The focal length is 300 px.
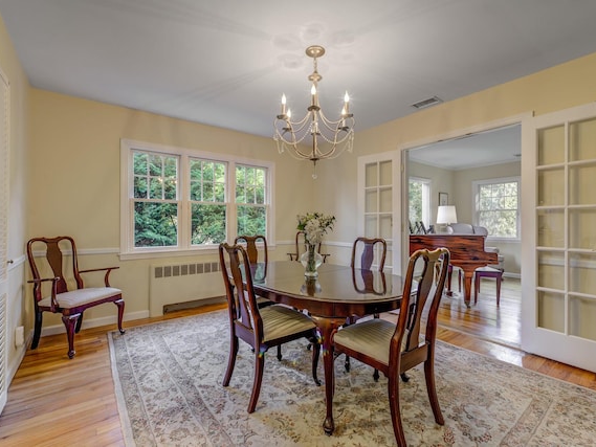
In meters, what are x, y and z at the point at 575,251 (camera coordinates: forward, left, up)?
(2.35, -2.24, -0.23)

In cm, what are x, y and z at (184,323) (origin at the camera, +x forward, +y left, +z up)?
(334, 126, -112)

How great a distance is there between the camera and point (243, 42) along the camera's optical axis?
2.19 metres

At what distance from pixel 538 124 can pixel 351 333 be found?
2429 millimetres

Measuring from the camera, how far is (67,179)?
321cm

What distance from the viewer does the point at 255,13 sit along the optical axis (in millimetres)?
1886

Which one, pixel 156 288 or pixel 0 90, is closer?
pixel 0 90

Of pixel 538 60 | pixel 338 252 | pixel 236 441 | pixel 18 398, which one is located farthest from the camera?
pixel 338 252

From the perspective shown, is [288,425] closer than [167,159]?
Yes

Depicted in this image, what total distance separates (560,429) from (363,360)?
1149 millimetres

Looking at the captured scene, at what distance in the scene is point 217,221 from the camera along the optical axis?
4239mm

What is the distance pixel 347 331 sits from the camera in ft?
6.06

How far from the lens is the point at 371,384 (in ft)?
6.87

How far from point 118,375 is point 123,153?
2414 mm

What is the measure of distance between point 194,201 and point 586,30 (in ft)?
13.3

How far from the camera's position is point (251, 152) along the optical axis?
4492 mm

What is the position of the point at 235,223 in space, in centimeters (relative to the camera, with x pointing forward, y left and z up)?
(433, 91, 0)

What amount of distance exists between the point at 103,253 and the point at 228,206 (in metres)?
1.61

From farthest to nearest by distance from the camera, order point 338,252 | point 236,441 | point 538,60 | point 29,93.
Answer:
point 338,252 → point 29,93 → point 538,60 → point 236,441

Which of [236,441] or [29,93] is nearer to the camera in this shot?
[236,441]

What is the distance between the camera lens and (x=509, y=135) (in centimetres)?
446

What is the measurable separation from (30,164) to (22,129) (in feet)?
1.59

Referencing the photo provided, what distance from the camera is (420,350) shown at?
5.48ft
